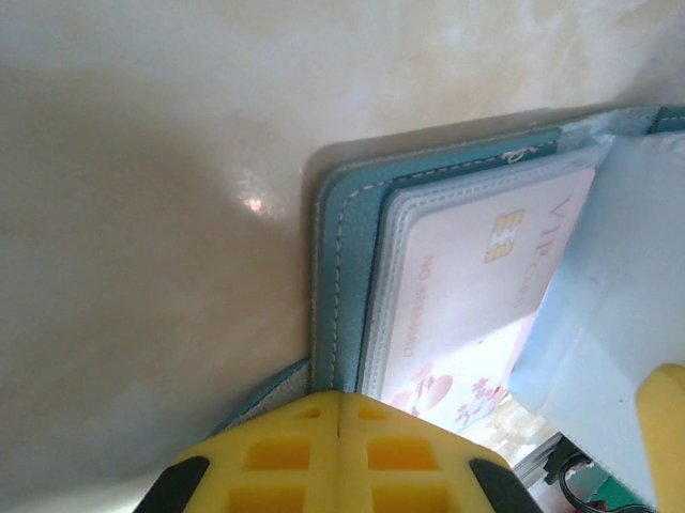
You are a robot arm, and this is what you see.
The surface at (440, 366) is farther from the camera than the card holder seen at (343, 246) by 34 millimetres.
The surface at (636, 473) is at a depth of 112 millimetres.
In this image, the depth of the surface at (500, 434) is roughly 203 millimetres.
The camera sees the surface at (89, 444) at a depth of 67 millimetres.
